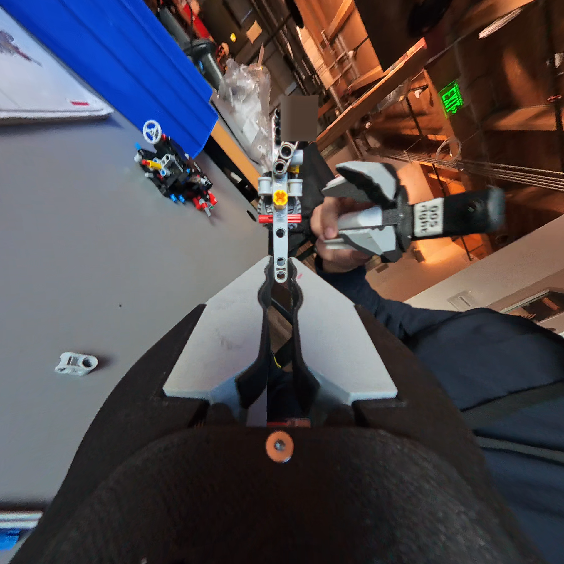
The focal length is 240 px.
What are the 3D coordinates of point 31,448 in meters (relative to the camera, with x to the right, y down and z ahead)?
(-0.104, 0.069, 0.098)

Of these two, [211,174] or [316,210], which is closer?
[316,210]

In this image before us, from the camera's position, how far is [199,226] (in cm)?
32.7

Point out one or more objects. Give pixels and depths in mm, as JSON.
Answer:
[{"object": "grey table", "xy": [122, 259], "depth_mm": 190}, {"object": "grey toy-brick assembly", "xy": [280, 195], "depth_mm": 121}]

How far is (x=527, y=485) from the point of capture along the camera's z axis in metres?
0.208

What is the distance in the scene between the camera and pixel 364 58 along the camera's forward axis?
4.691 meters

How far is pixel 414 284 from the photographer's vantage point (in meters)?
4.701

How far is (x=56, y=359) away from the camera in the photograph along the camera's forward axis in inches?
4.76

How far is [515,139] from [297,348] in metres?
4.765

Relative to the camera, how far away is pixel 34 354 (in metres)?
0.115

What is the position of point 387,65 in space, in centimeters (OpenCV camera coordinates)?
(136.5, -279.2, 305.8)

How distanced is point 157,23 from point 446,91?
4.131 meters

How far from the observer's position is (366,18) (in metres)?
2.840

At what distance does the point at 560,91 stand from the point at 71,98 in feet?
13.418

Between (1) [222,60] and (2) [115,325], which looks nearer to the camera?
(2) [115,325]

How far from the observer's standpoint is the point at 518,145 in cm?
316.6

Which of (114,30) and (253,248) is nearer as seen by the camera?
(114,30)

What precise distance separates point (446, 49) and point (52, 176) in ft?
14.434
